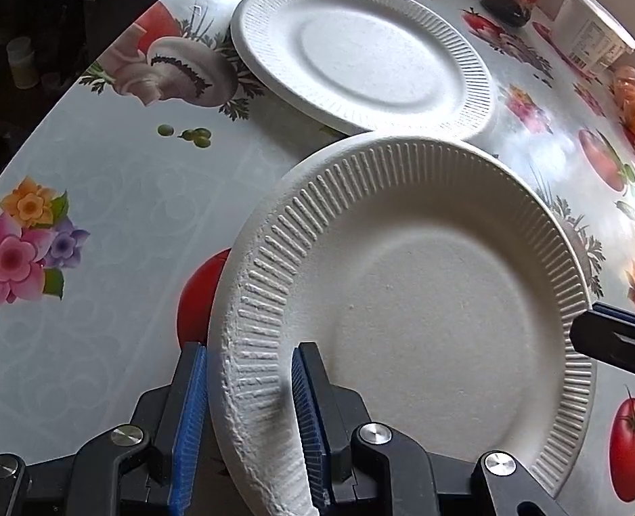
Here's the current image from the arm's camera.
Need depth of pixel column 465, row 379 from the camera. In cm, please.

15.1

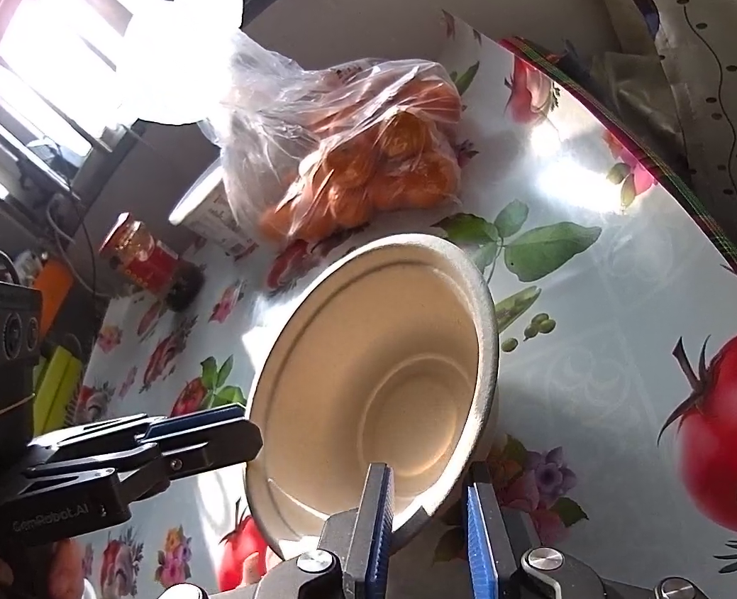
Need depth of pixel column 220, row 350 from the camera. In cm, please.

37.3

